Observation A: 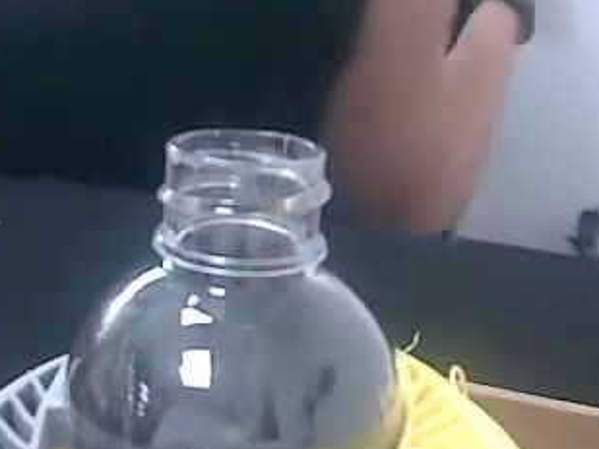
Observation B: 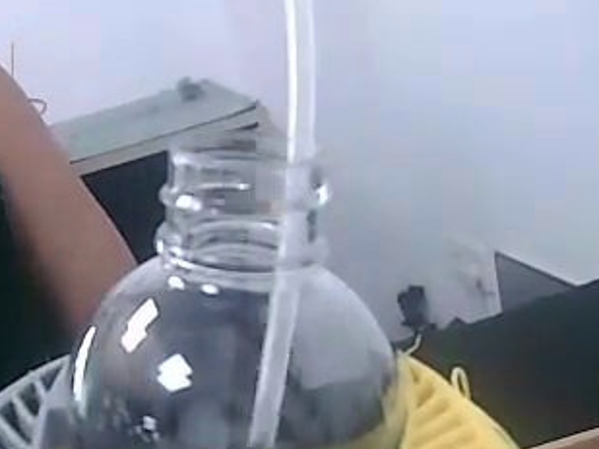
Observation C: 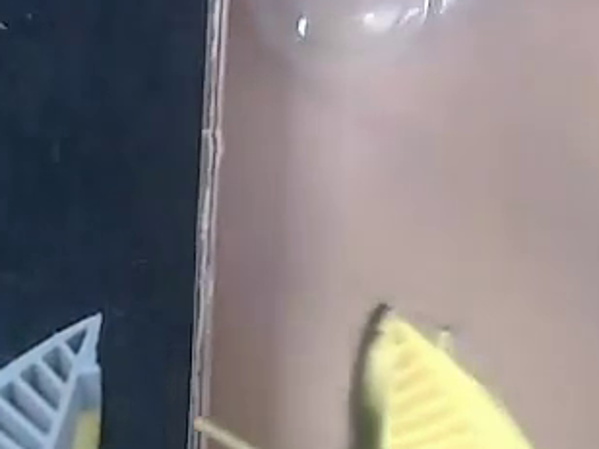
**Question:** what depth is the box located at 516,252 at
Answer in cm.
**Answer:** ~19 cm

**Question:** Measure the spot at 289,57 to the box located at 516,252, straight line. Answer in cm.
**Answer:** ~6 cm

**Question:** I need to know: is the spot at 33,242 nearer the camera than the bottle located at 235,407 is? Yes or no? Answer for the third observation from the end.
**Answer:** no

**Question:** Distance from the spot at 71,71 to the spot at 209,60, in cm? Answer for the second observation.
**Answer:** ~28 cm

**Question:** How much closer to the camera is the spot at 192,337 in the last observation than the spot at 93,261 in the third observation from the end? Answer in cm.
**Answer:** 26 cm

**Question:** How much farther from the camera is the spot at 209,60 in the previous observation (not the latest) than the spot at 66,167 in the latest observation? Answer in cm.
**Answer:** 156 cm

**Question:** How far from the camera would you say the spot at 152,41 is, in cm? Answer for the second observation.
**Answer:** ~171 cm

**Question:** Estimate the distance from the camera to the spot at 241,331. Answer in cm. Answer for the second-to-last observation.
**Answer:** ~10 cm

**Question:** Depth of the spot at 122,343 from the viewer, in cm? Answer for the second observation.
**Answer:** ~11 cm

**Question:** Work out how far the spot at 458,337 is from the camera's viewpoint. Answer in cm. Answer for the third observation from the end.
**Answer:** ~39 cm

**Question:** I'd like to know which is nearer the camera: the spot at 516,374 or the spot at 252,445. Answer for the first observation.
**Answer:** the spot at 252,445

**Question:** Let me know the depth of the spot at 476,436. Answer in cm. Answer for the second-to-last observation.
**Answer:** ~11 cm

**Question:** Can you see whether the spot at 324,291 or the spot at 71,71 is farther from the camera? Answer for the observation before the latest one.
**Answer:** the spot at 71,71

